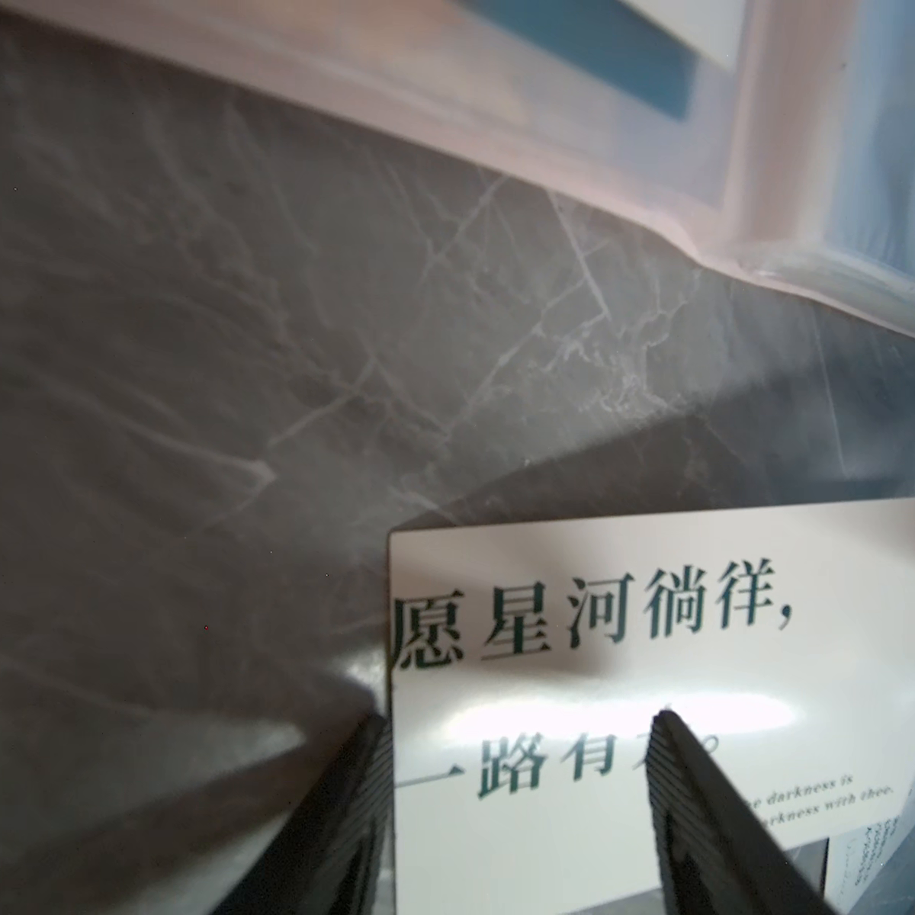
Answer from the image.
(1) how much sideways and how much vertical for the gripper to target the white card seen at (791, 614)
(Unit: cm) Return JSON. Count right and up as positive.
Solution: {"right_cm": 6.3, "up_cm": 0.1}
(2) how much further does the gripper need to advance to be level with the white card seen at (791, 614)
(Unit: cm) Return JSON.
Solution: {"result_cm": 2.9}
